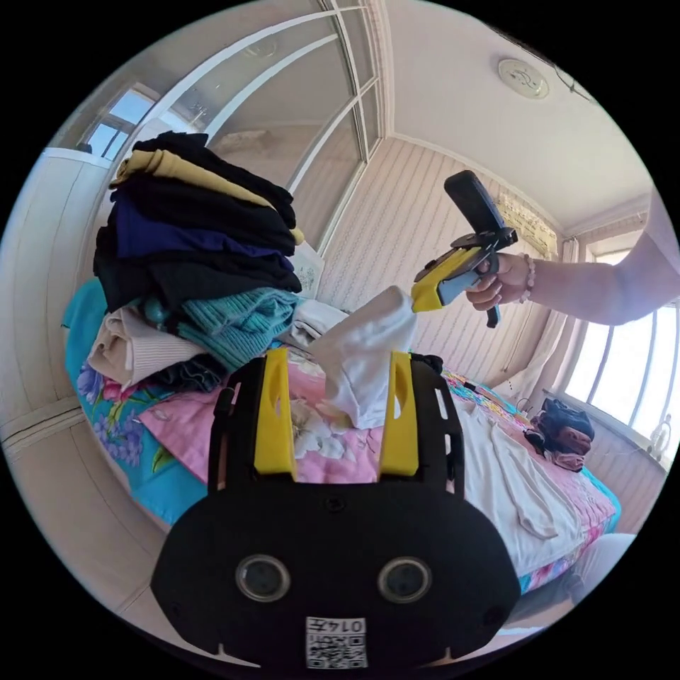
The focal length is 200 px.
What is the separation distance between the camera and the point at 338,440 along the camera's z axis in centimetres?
30.7

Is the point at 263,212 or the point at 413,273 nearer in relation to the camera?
the point at 263,212

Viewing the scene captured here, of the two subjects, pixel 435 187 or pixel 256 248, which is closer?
pixel 256 248

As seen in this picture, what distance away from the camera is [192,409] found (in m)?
0.232

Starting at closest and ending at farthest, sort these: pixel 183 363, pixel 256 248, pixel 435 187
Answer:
pixel 183 363
pixel 256 248
pixel 435 187

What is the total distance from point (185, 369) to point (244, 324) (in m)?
0.123

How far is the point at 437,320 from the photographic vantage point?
2107mm

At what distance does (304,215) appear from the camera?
84.48 inches

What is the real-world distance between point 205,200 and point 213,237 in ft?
0.197

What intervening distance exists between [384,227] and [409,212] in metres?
0.374

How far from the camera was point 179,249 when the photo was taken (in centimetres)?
18.8

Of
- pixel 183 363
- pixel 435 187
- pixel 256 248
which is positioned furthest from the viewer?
pixel 435 187

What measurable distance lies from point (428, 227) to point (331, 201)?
1205 mm

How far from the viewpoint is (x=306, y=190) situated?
2048 millimetres

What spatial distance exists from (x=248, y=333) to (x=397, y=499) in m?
0.352

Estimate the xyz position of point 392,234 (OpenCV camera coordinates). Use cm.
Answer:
(58.4, -129.4, 204.8)

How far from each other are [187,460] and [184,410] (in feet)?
0.263

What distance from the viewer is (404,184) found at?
188.9 cm

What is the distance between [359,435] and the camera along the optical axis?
1.110 ft

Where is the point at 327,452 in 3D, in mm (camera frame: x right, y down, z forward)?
(-21, 157, 274)

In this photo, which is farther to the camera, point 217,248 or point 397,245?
point 397,245

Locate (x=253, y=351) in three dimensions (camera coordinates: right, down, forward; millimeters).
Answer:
(-156, 8, 333)

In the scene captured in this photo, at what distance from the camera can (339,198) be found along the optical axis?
6.694 feet
